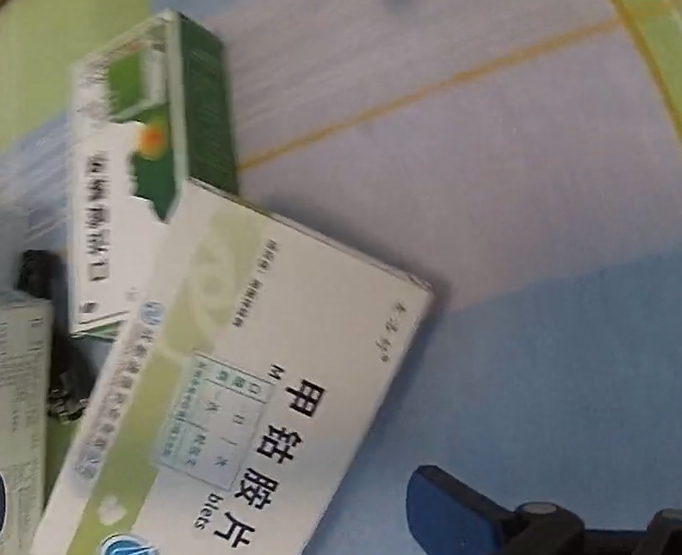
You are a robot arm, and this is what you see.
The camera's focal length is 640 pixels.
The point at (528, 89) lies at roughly 0.179 metres from the camera.
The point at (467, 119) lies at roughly 0.186 metres from the camera.
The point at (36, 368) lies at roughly 0.205 metres from the camera.
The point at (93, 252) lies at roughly 0.200 metres from the camera.
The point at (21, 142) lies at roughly 0.283 metres from the camera.
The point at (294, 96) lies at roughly 0.214 metres from the camera.
